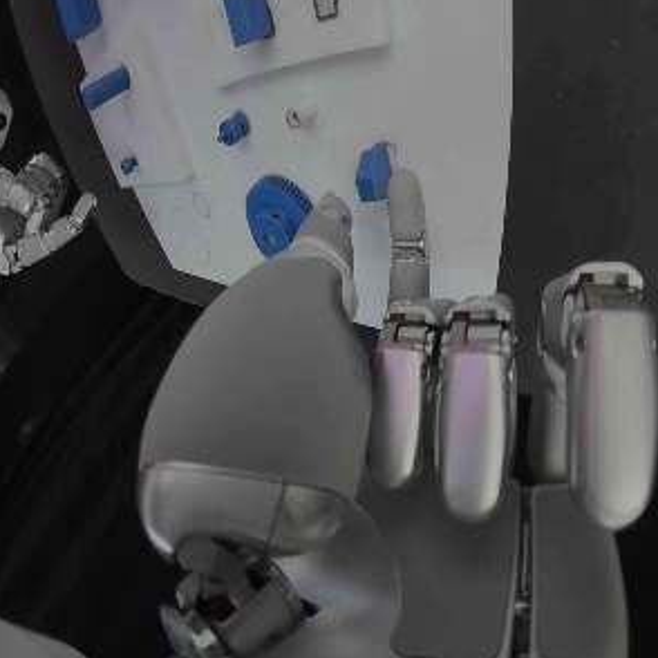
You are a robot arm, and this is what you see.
Query: Guess how far the surface at (262,83) is from the lens.
Result: 143 millimetres
Query: Identify whichever of the gear at (276,211) and the surface at (504,215) lies farther from the camera.
Result: the gear at (276,211)
Query: which is nearer, the surface at (119,162) or the surface at (612,195)
Result: the surface at (612,195)
Query: Determine whether the surface at (379,262) is positioned at a distance of less than 95 millimetres from the camera. Yes or no?
Result: no
Query: Give the 3D distance separating the gear at (276,211) and the surface at (504,215).
Result: 131 millimetres
Query: need distance the surface at (379,262) to the surface at (433,63)
Result: 100 millimetres
Query: Looking at this photo, what's the depth of the surface at (327,21)?
Result: 99 millimetres
